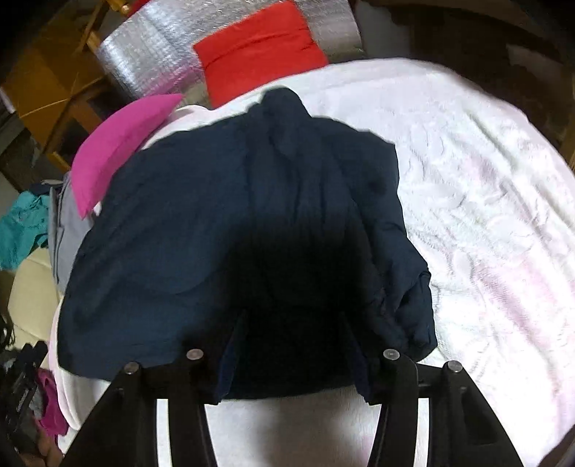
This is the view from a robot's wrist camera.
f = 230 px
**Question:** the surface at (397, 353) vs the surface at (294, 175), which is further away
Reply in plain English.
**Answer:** Seen from the camera, of the surface at (397, 353) and the surface at (294, 175) the further one is the surface at (294, 175).

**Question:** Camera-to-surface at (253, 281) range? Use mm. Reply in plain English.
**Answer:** The camera's distance to the surface at (253, 281) comes out to 133 mm.

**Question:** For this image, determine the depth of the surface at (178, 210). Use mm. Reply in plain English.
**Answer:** The distance between the lens and the surface at (178, 210) is 176 mm.

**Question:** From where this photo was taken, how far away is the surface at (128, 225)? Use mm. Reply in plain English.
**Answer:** The distance from the camera to the surface at (128, 225) is 184 mm.

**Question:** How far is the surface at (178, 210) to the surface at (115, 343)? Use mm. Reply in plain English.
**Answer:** The surface at (178, 210) and the surface at (115, 343) are 127 mm apart.

